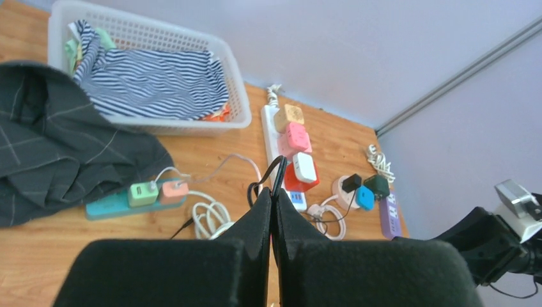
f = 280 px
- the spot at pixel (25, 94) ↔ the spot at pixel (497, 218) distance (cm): 73
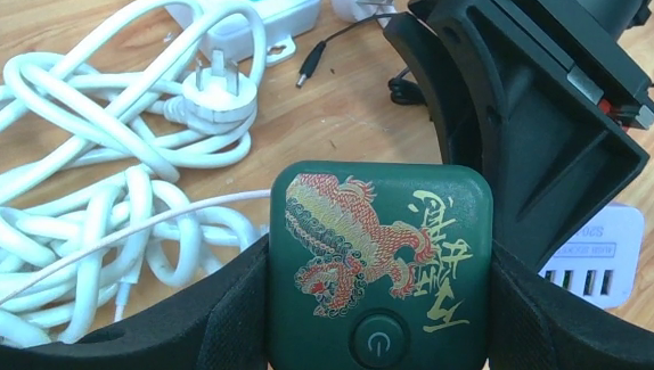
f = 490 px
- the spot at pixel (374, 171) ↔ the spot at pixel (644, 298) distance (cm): 27
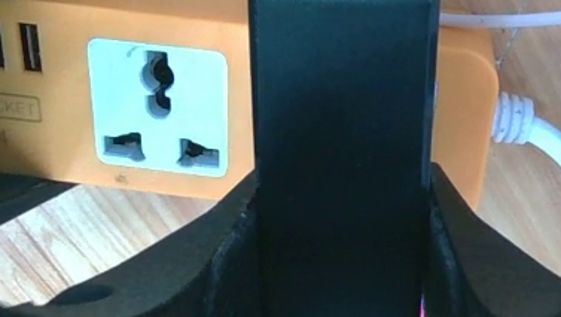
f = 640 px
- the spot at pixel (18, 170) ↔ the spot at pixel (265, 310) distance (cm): 13
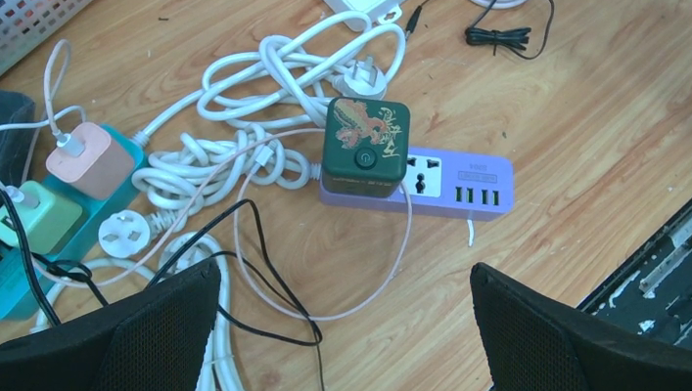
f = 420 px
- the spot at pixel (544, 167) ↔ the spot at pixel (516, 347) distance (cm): 32
